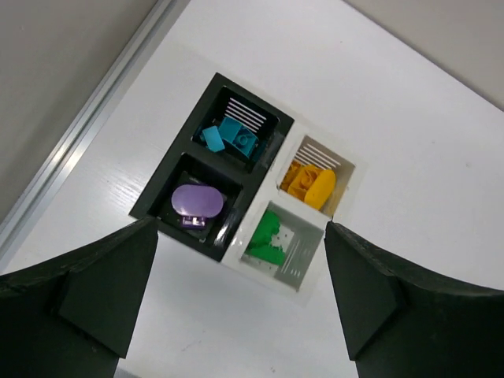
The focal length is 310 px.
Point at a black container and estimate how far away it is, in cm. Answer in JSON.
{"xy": [237, 175], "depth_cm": 34.5}
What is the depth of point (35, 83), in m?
0.36
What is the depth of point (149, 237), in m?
0.14
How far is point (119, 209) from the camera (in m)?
0.43
